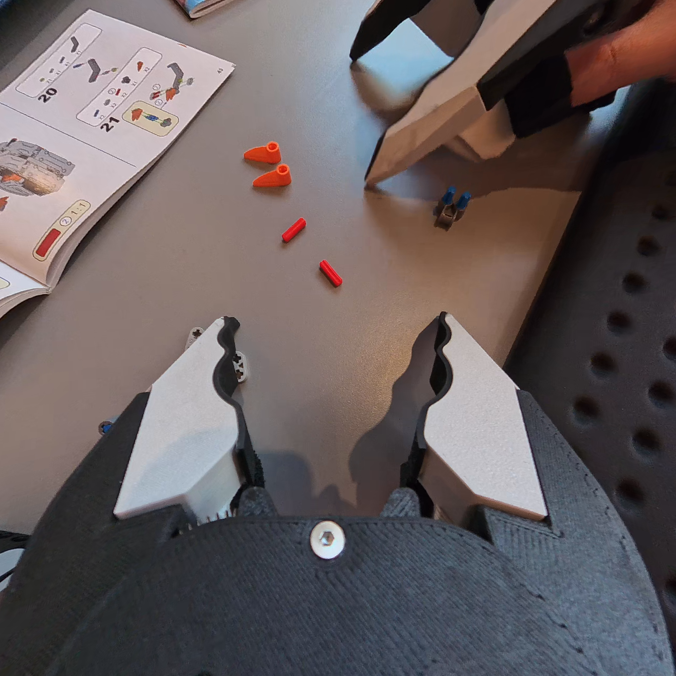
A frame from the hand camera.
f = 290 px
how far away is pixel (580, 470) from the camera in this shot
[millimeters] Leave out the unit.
65
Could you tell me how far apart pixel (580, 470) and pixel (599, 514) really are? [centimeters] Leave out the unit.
1.0
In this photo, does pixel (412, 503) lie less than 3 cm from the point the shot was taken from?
nope
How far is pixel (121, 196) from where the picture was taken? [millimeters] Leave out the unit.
170
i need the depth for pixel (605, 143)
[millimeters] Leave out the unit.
175
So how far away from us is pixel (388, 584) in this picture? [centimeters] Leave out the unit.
4.5
